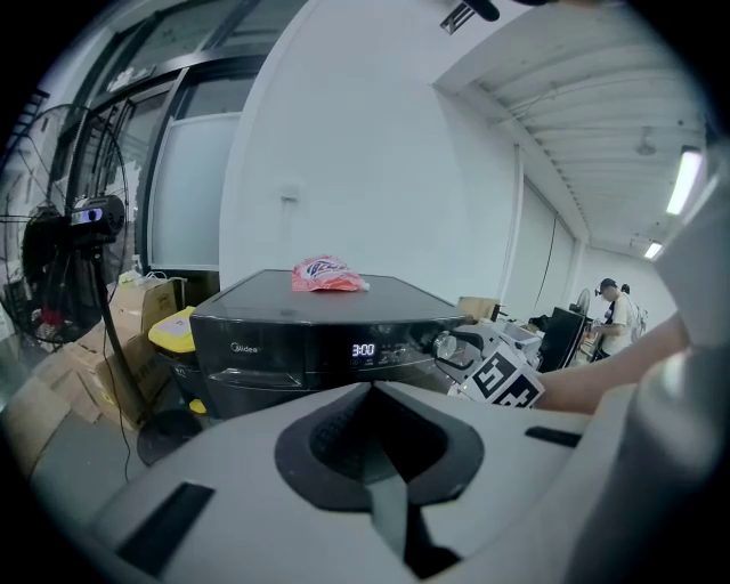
distance camera to the point at <423, 381>: 36.5 cm
camera depth of the point at <253, 387>: 26.0 cm
more remote of the dial at <444, 339> and the point at <472, 386>: The dial at <444, 339>
the point at <208, 302> range from camera: 26.2 cm
the point at <414, 232> depth estimate: 105.8 cm
